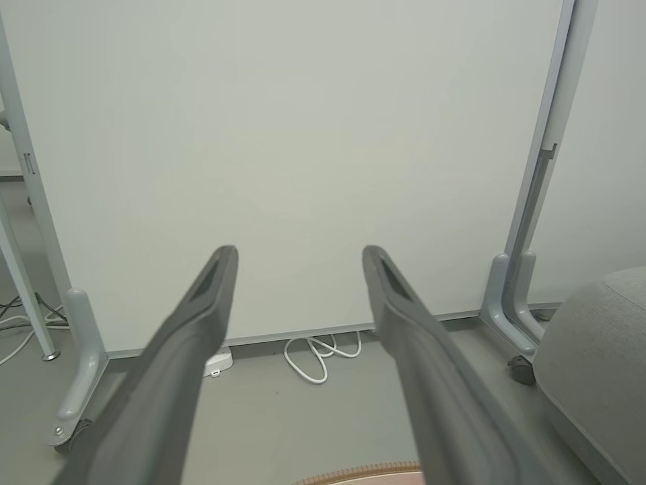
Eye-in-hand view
Query: Pixel (152, 94): less than 260 mm from camera?
Options: No | Yes
Result: No
Query: Is pixel (551, 137) located more distant from the camera compared to pixel (599, 395)?
Options: No | Yes
Result: Yes
Query: Determine whether pixel (431, 181) or pixel (482, 345) is closer to the camera.
Options: pixel (482, 345) | pixel (431, 181)
Result: pixel (431, 181)
Query: Range to pixel (338, 70)?
Options: 930 mm | 567 mm
Result: 567 mm
Query: How far does pixel (524, 418) lie from the point of view of this shot?
Options: 2861 mm | 679 mm | 1771 mm | 1096 mm
Result: 679 mm
Query: Let me check the distance from pixel (524, 418) to pixel (431, 181).
Options: 352 mm | 521 mm
Result: 521 mm
